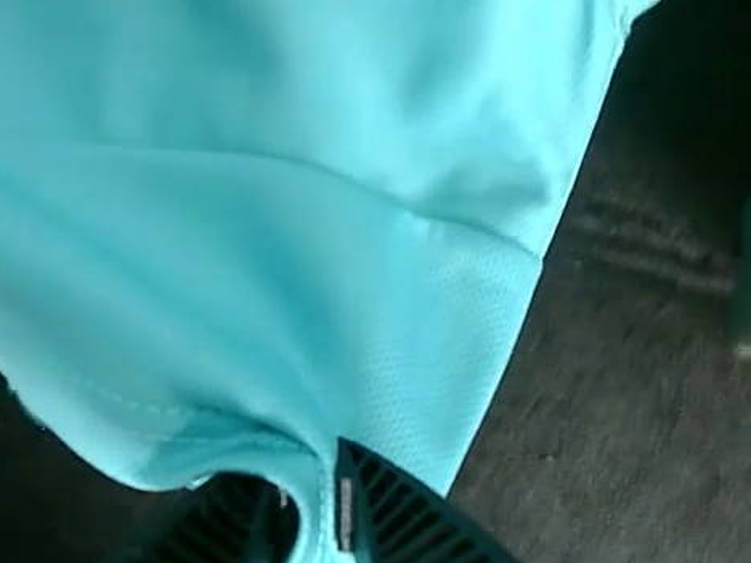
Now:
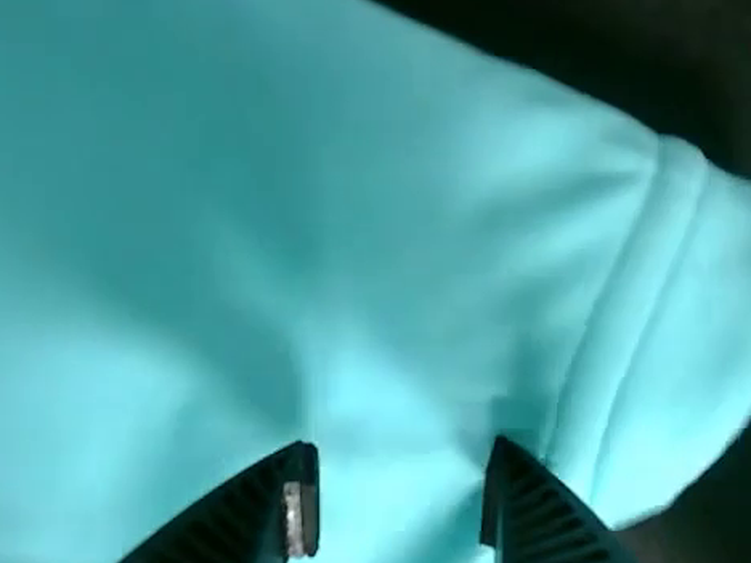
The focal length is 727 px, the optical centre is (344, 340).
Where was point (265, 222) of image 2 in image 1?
out of view
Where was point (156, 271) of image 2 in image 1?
out of view
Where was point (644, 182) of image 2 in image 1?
out of view
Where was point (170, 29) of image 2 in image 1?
out of view
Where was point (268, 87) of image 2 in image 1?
out of view
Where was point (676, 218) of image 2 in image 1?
out of view
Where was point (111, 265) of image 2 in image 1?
out of view
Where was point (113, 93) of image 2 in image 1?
out of view
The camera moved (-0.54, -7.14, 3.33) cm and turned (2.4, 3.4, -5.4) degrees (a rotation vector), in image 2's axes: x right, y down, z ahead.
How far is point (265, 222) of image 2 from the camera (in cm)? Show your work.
In image 1: out of view, so can't triangulate
Depth by eye ≈ 13.0 cm
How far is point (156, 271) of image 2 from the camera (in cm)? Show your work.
In image 1: out of view, so can't triangulate
Depth by eye ≈ 13.2 cm
